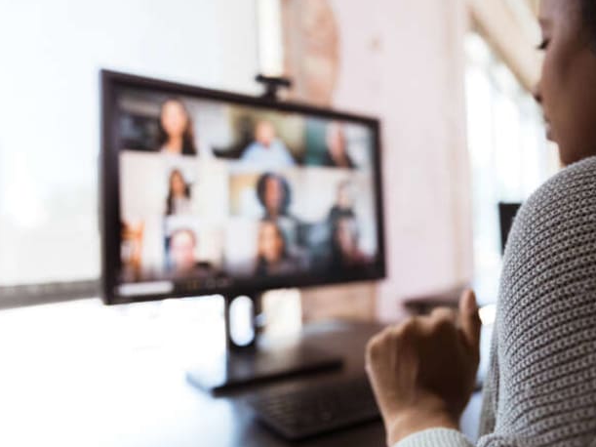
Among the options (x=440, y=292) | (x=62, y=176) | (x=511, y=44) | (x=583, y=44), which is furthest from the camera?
(x=511, y=44)

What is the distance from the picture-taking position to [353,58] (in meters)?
1.69

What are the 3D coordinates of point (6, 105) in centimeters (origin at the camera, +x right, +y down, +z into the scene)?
(-60, -24, 106)

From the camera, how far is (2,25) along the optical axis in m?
1.08

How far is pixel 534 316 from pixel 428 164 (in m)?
1.81

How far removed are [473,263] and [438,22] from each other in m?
1.15

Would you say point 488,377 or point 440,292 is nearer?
point 488,377

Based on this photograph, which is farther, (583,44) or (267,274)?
(267,274)

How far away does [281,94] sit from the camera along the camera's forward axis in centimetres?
147

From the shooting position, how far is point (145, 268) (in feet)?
2.61

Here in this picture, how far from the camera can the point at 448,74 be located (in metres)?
2.31

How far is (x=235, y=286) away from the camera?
881mm

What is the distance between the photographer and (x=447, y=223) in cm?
222

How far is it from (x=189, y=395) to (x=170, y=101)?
18.5 inches

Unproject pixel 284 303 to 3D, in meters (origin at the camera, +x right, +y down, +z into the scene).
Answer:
(-0.04, 0.22, 1.40)

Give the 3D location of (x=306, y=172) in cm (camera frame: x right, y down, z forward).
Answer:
(2, -10, 99)

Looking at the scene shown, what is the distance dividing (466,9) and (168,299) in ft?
7.96

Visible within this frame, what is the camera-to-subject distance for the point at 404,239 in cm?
190

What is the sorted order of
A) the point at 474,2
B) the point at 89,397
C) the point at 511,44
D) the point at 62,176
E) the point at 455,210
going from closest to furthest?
the point at 89,397, the point at 62,176, the point at 455,210, the point at 474,2, the point at 511,44

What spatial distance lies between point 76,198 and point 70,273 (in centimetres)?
17

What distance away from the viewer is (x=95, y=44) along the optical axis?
1203mm

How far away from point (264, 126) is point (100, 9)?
1.95ft

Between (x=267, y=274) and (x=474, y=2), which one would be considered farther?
(x=474, y=2)
